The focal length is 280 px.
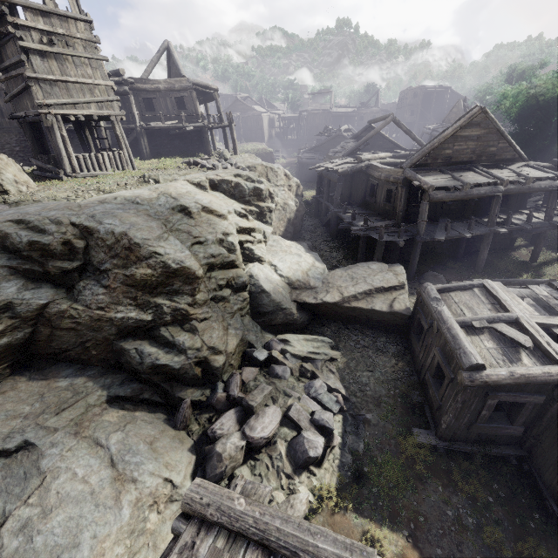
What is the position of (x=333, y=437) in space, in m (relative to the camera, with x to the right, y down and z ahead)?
(1.62, 4.70, 8.28)

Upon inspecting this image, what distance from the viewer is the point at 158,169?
16.1 m

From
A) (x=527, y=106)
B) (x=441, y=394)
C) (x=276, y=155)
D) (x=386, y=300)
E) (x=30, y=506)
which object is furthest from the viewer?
(x=276, y=155)

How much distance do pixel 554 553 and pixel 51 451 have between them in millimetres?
12264

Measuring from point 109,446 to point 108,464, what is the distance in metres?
0.45

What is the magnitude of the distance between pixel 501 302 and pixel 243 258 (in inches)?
403

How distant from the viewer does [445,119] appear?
138 ft

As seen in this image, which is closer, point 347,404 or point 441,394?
point 441,394

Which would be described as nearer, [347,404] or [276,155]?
[347,404]

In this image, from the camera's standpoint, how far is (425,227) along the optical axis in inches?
610

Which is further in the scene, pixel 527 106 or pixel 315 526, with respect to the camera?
pixel 527 106

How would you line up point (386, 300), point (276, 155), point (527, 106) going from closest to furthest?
point (386, 300) → point (527, 106) → point (276, 155)

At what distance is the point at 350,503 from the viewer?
734 cm

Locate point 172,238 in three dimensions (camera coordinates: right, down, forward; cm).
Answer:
(-357, -136, 934)

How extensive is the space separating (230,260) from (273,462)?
7126mm

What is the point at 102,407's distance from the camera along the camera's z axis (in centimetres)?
821

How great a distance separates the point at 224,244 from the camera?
1153 centimetres

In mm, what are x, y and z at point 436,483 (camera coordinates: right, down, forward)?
(4356, 5659, 7723)

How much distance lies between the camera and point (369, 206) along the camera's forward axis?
67.9 ft

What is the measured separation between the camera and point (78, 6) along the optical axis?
12.7m

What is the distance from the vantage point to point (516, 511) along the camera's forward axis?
280 inches

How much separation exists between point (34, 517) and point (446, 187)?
19.8 m

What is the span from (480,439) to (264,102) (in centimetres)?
7256
